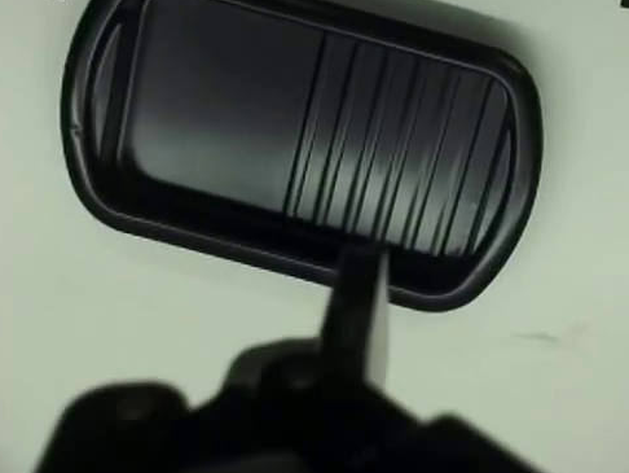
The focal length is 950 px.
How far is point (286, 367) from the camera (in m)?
0.12
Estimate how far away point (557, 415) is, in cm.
57.6
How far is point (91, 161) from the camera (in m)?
0.53
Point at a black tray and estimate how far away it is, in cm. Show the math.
Location: (299, 122)
Edges: (66, 73), (534, 199)
Apparent size = √((534 - 66)² + (199 - 73)²) = 485 px
Real size ≈ 26.3 cm
Depth = focal length · real size / apparent size = 950 · 26.3 / 485 = 51.5 cm
